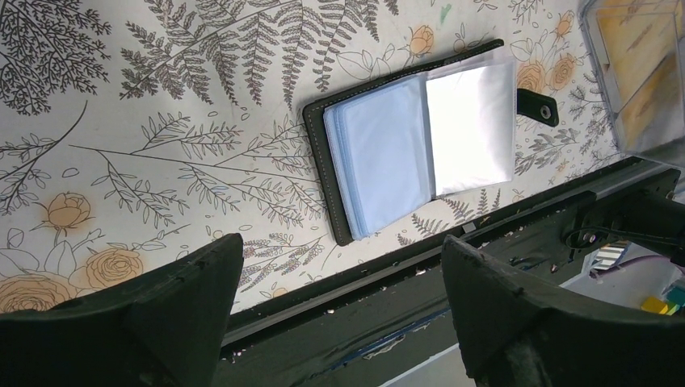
In this image, the wallet at [379, 147] sits on the gripper's right.
Aligning the TCP with the black card holder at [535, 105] requires a shift to the right.
The gripper's remaining advance to be level with the wallet at [379, 147] is 8.6 cm.
Looking down the gripper's axis, the fingertips are behind the black card holder by 13.0 cm.
